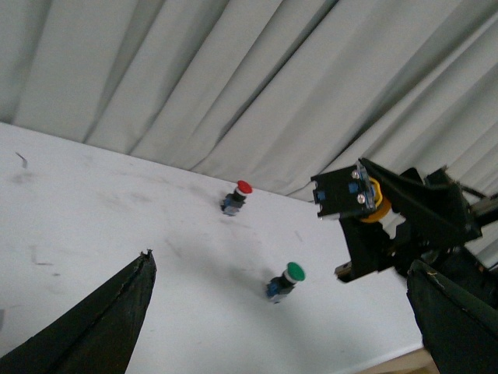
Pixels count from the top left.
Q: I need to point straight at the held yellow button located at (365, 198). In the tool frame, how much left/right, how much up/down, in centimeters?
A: 6.5 to the right / 3.4 down
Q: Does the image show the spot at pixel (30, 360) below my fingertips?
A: yes
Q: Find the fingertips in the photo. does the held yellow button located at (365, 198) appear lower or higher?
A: higher
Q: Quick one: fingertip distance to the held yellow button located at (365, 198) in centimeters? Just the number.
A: 11.8
